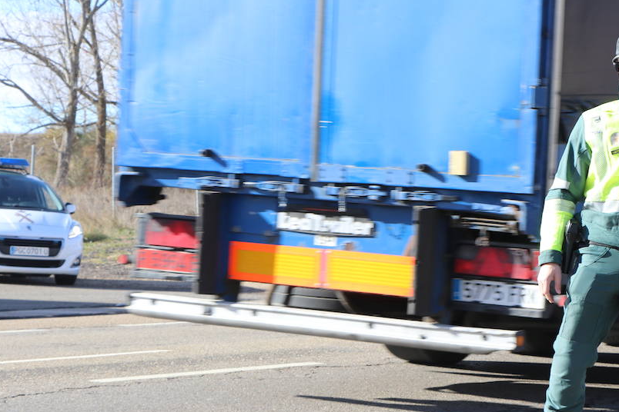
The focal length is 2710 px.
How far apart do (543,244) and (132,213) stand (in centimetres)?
4384

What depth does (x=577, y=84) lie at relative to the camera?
14267mm

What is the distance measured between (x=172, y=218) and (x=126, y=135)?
0.69 metres

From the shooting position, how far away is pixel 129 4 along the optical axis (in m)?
17.3

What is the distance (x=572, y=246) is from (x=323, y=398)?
544cm

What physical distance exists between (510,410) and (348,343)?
22.2 ft

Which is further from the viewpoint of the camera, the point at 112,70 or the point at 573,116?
the point at 112,70

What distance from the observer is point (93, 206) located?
54493 millimetres

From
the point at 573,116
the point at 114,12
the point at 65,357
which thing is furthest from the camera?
the point at 114,12

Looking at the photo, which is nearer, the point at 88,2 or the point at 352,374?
the point at 352,374

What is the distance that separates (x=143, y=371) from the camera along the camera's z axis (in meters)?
19.0

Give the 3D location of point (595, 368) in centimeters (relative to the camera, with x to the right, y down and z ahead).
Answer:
(214, 122, 2017)

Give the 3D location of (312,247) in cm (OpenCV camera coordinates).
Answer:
(2, 25, 1604)

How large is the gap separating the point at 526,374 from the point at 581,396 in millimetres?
8218

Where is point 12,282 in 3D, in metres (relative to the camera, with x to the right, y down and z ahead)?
(-4.01, 1.03, 36.70)

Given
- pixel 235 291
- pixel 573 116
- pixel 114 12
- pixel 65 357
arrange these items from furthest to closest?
pixel 114 12 > pixel 65 357 > pixel 235 291 > pixel 573 116

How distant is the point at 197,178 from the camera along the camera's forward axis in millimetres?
16808

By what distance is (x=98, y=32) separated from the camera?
7255 centimetres

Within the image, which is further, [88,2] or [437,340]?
[88,2]

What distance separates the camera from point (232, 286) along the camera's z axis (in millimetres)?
16726

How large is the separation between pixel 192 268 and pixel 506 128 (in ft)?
10.5

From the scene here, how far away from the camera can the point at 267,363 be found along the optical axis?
19.9 metres

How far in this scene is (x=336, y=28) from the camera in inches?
615
